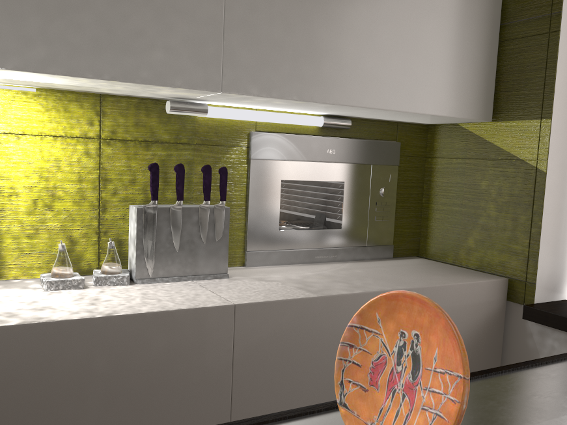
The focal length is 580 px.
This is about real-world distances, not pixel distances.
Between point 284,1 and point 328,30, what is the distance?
161 mm

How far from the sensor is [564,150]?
1.95 metres

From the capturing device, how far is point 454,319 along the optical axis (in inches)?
75.0

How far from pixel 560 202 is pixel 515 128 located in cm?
29

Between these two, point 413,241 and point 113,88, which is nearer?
point 113,88

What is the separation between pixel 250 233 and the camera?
1995 millimetres

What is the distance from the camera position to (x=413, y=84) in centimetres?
188

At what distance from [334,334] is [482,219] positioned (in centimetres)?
82

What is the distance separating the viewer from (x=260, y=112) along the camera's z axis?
1.95 meters

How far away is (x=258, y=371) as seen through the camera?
1541 mm

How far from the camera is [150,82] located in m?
1.45

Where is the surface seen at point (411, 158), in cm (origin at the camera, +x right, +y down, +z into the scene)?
(52, -22, 235)

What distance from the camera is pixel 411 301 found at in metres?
0.63

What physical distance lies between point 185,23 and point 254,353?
2.87ft

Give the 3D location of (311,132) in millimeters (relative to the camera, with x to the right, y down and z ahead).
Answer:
(101, -289, 2095)

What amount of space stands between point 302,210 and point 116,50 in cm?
93

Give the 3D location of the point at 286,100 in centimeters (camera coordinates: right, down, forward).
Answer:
(1, -32, 167)

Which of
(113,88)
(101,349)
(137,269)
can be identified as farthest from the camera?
(137,269)

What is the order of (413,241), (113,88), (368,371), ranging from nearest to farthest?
(368,371) → (113,88) → (413,241)

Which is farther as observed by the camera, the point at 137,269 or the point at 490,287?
the point at 490,287

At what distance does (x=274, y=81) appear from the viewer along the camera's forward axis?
1.62m

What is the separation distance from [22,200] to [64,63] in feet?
1.59

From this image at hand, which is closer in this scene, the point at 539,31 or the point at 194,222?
the point at 194,222
